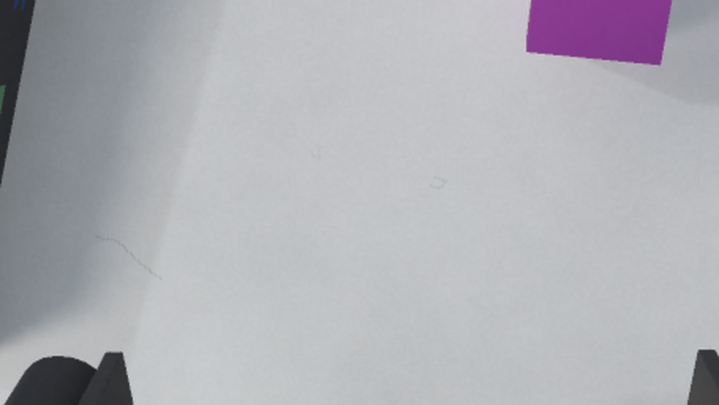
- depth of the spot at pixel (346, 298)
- 14.9 cm
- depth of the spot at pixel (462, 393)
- 15.1 cm
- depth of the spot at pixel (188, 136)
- 14.5 cm
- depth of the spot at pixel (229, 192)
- 14.7 cm
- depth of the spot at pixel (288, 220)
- 14.6 cm
